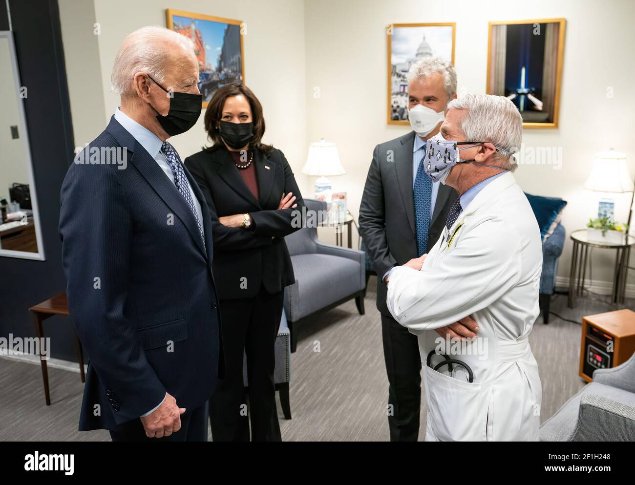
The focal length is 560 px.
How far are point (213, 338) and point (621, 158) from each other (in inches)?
168

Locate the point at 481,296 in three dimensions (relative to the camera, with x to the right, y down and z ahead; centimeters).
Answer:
(43, 14, 145)

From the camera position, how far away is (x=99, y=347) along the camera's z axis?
1.45 meters

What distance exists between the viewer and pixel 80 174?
1.42 m

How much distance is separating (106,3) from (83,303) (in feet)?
8.54

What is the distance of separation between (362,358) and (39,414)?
2101 millimetres

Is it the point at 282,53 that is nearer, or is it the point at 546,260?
the point at 546,260

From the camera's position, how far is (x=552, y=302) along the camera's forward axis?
5.11 metres

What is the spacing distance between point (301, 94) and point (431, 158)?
14.3ft

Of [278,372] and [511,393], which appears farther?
[278,372]

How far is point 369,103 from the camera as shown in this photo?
226 inches

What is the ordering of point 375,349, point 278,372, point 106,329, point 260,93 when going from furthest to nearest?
point 260,93, point 375,349, point 278,372, point 106,329

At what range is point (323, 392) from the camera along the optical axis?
3.53 meters

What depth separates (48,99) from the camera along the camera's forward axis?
3.53m

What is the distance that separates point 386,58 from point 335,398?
11.6 feet

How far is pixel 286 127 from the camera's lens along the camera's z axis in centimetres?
565

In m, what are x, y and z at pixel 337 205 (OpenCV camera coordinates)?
(0.19, -0.35, 5.35)

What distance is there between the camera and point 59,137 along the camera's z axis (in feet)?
11.7

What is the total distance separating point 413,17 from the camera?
5387 millimetres

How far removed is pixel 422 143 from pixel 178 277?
124 centimetres

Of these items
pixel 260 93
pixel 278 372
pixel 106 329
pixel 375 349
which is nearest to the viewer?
pixel 106 329

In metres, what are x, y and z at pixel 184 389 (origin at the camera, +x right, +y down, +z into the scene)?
(-0.40, 0.44, 1.69)
